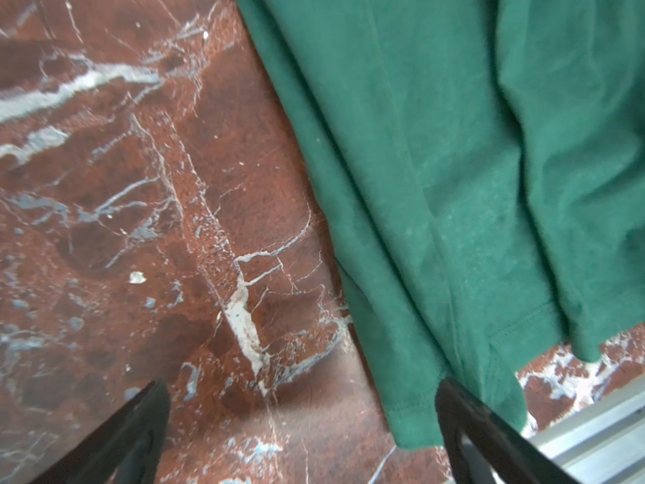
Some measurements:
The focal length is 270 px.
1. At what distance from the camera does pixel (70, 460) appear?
0.058m
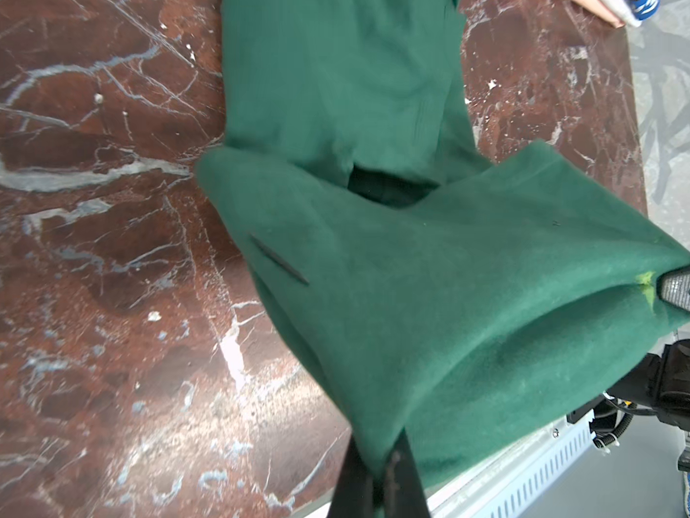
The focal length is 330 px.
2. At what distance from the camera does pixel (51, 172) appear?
0.190m
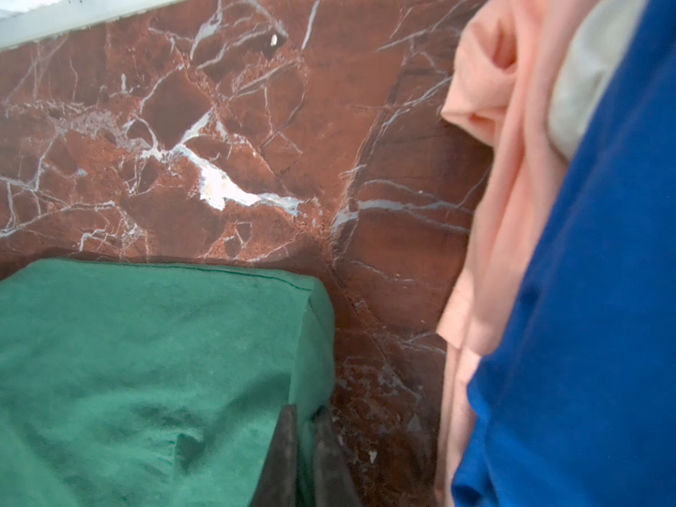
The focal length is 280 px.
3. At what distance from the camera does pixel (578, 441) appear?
0.070m
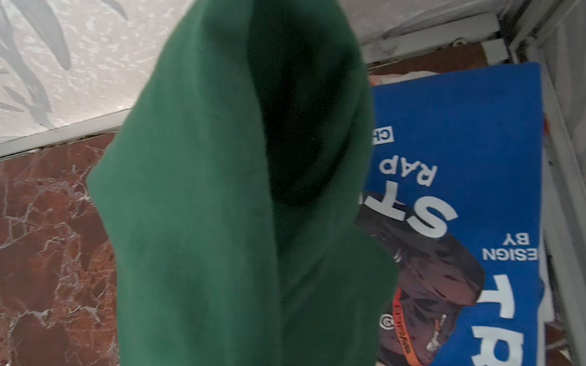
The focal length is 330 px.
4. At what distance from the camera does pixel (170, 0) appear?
0.286m
